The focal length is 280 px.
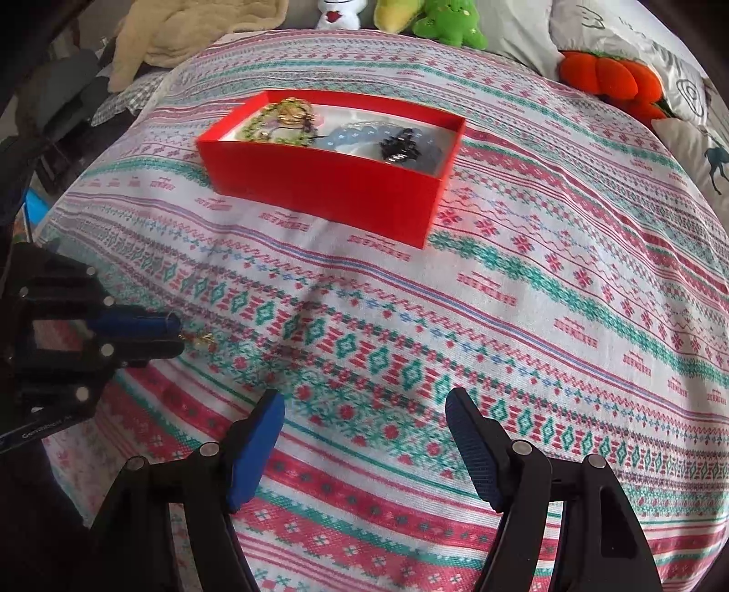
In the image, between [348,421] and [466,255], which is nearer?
[348,421]

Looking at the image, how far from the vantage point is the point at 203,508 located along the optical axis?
0.048 metres

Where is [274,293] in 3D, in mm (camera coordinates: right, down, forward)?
(-54, -16, 160)

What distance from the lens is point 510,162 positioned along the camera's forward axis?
204mm

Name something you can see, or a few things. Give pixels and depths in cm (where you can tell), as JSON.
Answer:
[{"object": "beige blanket", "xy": [182, 32]}, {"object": "gold earring", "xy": [200, 339], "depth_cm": 14.3}]

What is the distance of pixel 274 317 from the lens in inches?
6.01

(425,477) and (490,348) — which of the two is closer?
(425,477)

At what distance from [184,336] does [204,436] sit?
6.1 cm

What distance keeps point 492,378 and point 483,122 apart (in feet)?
0.882

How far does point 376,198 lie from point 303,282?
6.5 centimetres

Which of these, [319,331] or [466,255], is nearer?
[319,331]

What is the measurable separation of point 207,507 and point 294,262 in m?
0.145

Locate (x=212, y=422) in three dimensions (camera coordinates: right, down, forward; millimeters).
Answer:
(-80, 54, 124)

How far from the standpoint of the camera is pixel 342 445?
0.118 meters

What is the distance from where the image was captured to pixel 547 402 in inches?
5.25

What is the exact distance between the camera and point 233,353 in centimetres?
14.2

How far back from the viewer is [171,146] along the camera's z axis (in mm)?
214

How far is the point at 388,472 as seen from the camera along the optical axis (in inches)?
4.46
